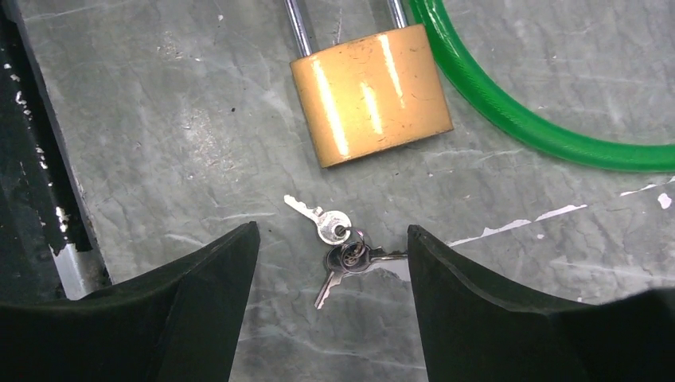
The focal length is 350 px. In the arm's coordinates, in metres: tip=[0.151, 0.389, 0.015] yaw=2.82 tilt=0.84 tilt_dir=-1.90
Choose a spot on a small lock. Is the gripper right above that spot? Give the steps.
Small lock: at (371, 95)
Where the gripper would land: (330, 231)
Error right in the picture ≈ 0.016 m
Error up in the picture ≈ 0.056 m
Picture right, in the arm's axes = (cos(yaw), sin(yaw)) = (cos(2.82), sin(2.82)) = (-0.949, 0.316)
Picture up, in the arm's axes = (-sin(yaw), cos(yaw)) = (-0.316, -0.949)
Move = error right × picture right + error up × picture up = 0.016 × (-0.949, 0.316) + 0.056 × (-0.316, -0.949) = (-0.033, -0.048) m
New position = tip + move = (0.151, 0.389) + (-0.033, -0.048) = (0.118, 0.341) m
Length of the move = √((-0.033)² + (-0.048)²) = 0.058 m
Lined up (within 0.02 m)? 0.058 ≥ 0.02, so no
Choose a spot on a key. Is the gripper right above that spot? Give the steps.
Key: at (331, 220)
Where the gripper would land: (330, 231)
Error right in the picture ≈ -0.001 m
Error up in the picture ≈ 0.005 m
Picture right, in the arm's axes = (cos(yaw), sin(yaw)) = (cos(2.82), sin(2.82)) = (-0.949, 0.316)
Picture up, in the arm's axes = (-sin(yaw), cos(yaw)) = (-0.316, -0.949)
Move = error right × picture right + error up × picture up = -0.001 × (-0.949, 0.316) + 0.005 × (-0.316, -0.949) = (-0.001, -0.005) m
New position = tip + move = (0.151, 0.389) + (-0.001, -0.005) = (0.150, 0.384) m
Length of the move = √((-0.001)² + (-0.005)²) = 0.005 m
Lined up (within 0.02 m)? 0.005 < 0.02, so yes
